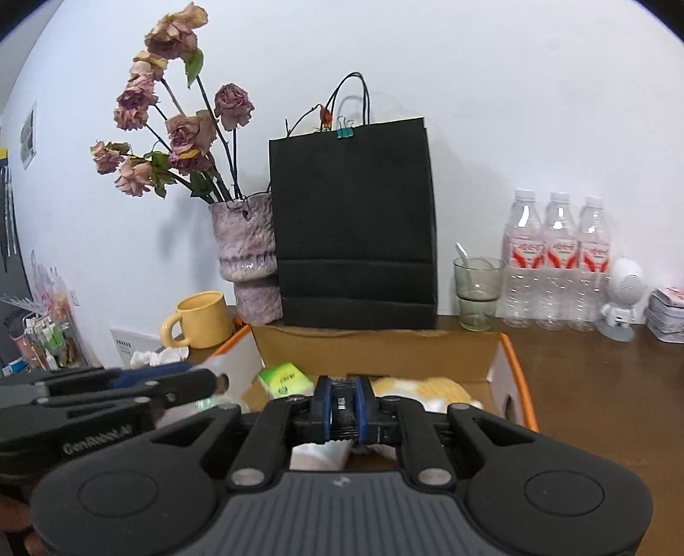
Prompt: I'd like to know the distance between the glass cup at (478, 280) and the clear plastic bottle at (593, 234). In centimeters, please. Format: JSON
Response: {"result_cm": 22}

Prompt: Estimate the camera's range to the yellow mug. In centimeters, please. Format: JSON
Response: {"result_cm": 52}

